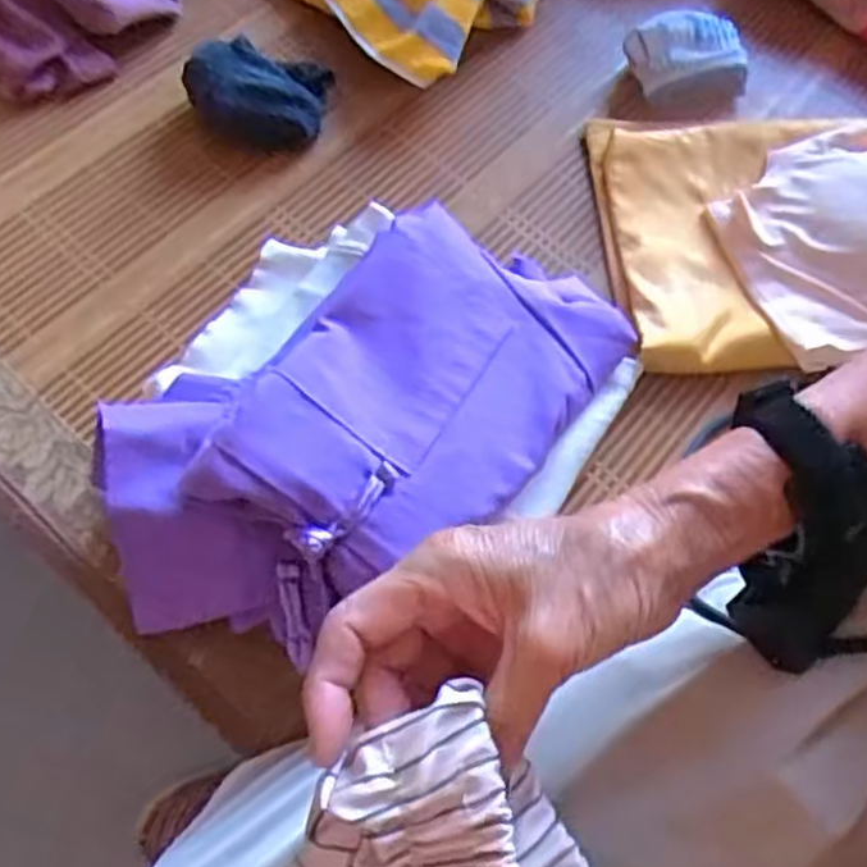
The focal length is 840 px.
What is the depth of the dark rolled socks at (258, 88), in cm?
55.2
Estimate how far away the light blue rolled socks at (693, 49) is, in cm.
59.9
